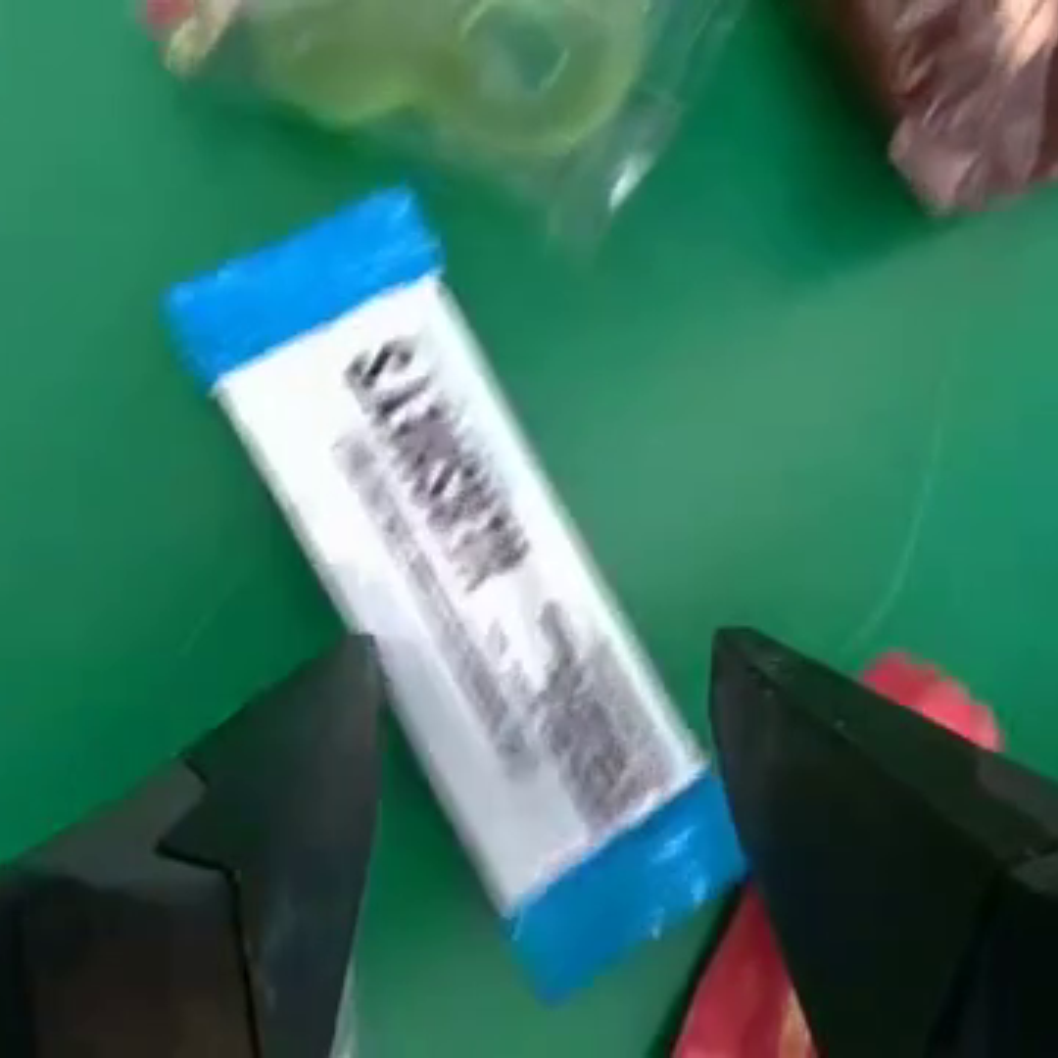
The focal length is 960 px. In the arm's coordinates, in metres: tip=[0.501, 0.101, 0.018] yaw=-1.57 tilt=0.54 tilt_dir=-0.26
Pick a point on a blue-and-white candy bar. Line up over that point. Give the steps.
Blue-and-white candy bar: pixel (454, 574)
Going straight down, the gripper lands at: (529, 688)
Error right in the picture ≈ -0.010 m
Error up in the picture ≈ 0.013 m
Picture right, in the arm's axes = (cos(yaw), sin(yaw)) = (cos(-1.57), sin(-1.57)) = (0.001, -1.000)
Picture up, in the arm's axes = (-sin(yaw), cos(yaw)) = (1.000, 0.001)
Move = error right · picture right + error up · picture up = -0.010 · (0.001, -1.000) + 0.013 · (1.000, 0.001) = (0.013, 0.010) m
Target = tip + move = (0.501, 0.101) + (0.013, 0.010) = (0.514, 0.111) m
Distance to move = √(0.013² + 0.010²) = 0.016 m
Already lined up (within 0.02 m)? 0.016 < 0.02, so yes
